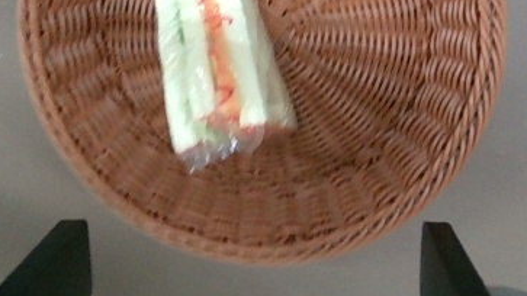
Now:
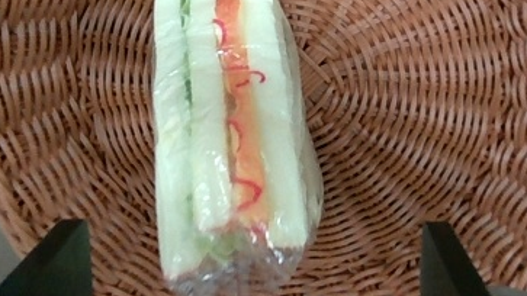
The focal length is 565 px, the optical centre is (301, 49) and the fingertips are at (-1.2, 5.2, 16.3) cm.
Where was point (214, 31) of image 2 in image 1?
out of view
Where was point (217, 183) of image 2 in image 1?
[203, 90]
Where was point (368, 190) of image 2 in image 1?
[332, 107]
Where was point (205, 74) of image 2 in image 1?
[191, 23]
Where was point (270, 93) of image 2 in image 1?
[236, 29]
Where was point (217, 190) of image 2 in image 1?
[204, 94]
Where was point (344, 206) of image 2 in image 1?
[316, 122]
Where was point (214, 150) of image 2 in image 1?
[200, 70]
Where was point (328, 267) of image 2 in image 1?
[311, 172]
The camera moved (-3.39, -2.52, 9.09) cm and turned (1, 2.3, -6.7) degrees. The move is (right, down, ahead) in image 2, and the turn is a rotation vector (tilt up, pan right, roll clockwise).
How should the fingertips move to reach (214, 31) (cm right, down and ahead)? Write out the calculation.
In image 1: out of view, so can't triangulate
Depth ≈ 21.9 cm
Right of the camera = (x - centre x) · depth / focal length = (214 - 301) · 21.9 / 565 = -3.4 cm
Down from the camera = (y - centre y) · depth / focal length = (31 - 49) · 21.9 / 565 = -0.7 cm
Offset = (right, down, depth) - fingertips = (-3.4, -0.7, 21.9) - (-1.2, 5.2, 16.3) = (-2.2, -5.9, 5.6) cm
Would the fingertips close on that exact spot? no
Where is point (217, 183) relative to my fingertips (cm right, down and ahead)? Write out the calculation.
In image 1: (203, 90)
Lens distortion: small
Corrected for the turn = (203, 90) rotated by (-1, -2.3, 6.7) degrees = (175, 87)
Disparity in y = 87 - 183 = -96 px
Pixels from centre = 87 - 49 = 38 px
Depth = (focal length · move down - pixels from centre · move ahead) / disparity = (565 · (-2.52) - 38 · 9.09) / (-96) = (-1423.8 - 345.42) / (-96) = -1769.22 / (-96) = 18.4 cm
Right of the camera = (x - centre x) · depth / focal length = (217 - 301) · 18.4 / 565 = -2.7 cm
Down from the camera = (y - centre y) · depth / focal length = (183 - 49) · 18.4 / 565 = 4.4 cm
Offset = (right, down, depth) - fingertips = (-2.7, 4.4, 18.4) - (-1.2, 5.2, 16.3) = (-1.5, -0.8, 2.1) cm
Would the fingertips close on that exact spot? no
